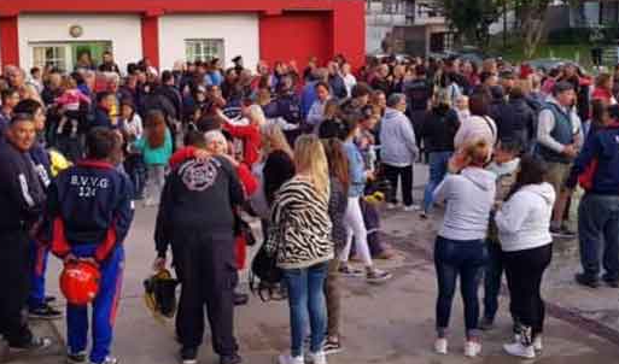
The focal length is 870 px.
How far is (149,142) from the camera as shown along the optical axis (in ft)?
36.2

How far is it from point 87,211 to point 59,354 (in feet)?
4.60

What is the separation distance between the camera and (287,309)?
767 cm

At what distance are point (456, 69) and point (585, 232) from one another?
24.8 ft

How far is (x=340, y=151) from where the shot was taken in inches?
269

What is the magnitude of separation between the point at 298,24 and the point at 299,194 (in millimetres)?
19422

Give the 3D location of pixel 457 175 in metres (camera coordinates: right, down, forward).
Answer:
(1.10, -0.05, 6.41)

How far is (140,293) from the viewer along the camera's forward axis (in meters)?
8.11

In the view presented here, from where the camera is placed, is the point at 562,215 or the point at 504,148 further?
the point at 562,215

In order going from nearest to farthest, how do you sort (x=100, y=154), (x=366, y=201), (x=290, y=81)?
1. (x=100, y=154)
2. (x=366, y=201)
3. (x=290, y=81)

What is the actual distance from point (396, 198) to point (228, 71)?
635 cm

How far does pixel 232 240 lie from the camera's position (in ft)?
20.2

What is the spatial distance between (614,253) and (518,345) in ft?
6.80

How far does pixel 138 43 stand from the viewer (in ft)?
74.8

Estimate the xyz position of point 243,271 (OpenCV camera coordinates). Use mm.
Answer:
(-657, 890, 8743)

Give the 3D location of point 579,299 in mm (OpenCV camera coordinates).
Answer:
(2451, 1066, 7887)

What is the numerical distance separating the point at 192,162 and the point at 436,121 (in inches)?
214

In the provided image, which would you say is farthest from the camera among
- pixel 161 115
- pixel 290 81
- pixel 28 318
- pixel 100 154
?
pixel 290 81

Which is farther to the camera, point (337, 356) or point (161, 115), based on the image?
point (161, 115)

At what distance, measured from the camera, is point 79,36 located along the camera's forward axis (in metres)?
21.7

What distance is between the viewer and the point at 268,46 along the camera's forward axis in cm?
2443

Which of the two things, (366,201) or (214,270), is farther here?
(366,201)

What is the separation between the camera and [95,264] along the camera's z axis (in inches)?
234
